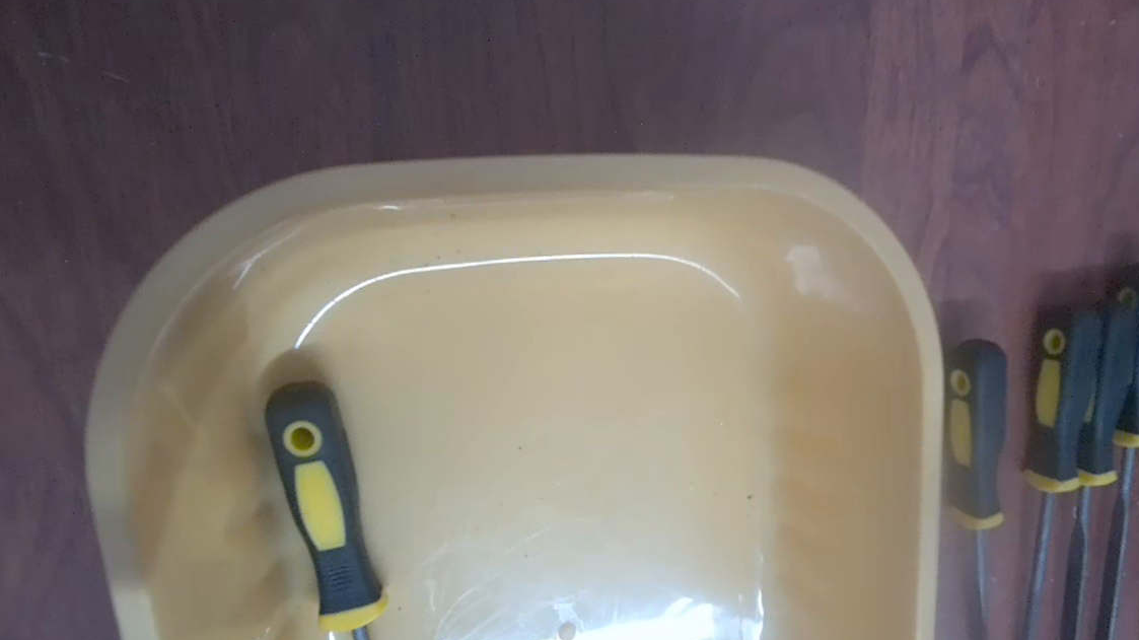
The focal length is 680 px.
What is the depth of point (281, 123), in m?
0.164
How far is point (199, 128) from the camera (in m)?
0.160
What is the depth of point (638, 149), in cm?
18.8
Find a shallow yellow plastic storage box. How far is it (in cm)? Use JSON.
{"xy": [624, 352], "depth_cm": 19.8}
